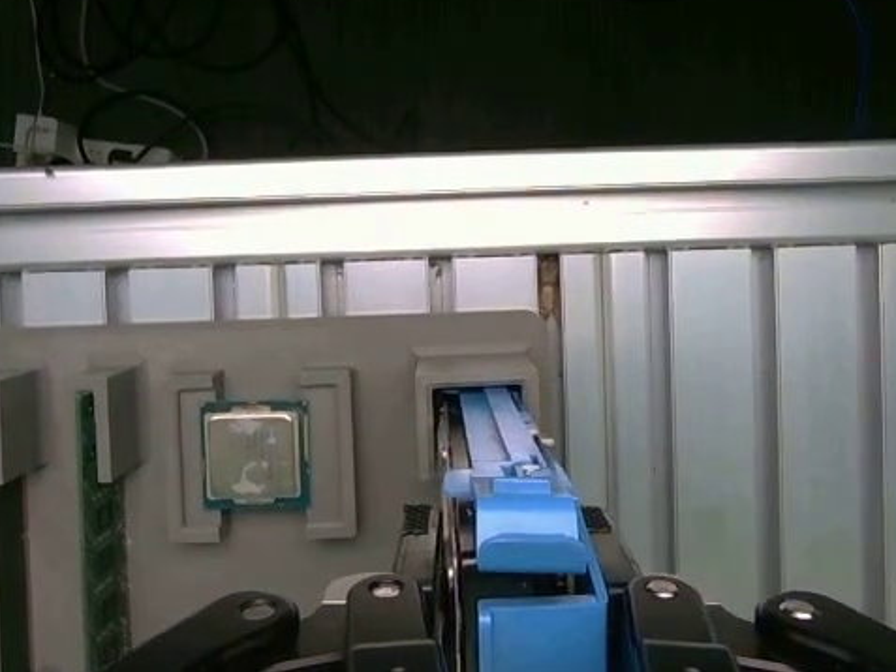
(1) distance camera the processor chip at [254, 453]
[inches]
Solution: roughly 9.9 in
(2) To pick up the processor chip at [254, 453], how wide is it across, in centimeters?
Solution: roughly 3.7 cm
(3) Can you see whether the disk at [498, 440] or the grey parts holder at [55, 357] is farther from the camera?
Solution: the grey parts holder
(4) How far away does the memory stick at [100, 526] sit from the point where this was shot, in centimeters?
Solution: roughly 24.7 cm
